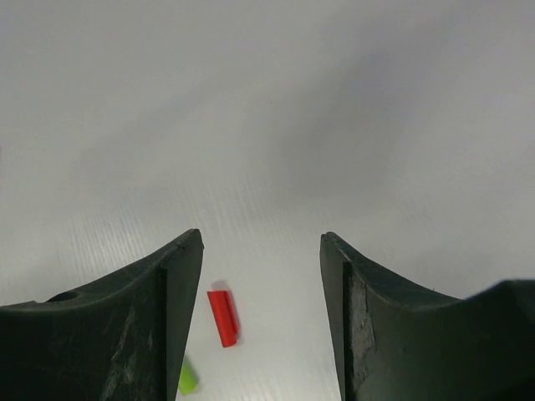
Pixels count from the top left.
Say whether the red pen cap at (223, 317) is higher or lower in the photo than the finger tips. Lower.
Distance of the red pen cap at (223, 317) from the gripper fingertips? Approximately 119 mm.
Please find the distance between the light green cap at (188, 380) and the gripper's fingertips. Approximately 157 mm.
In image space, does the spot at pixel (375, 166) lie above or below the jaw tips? Above.
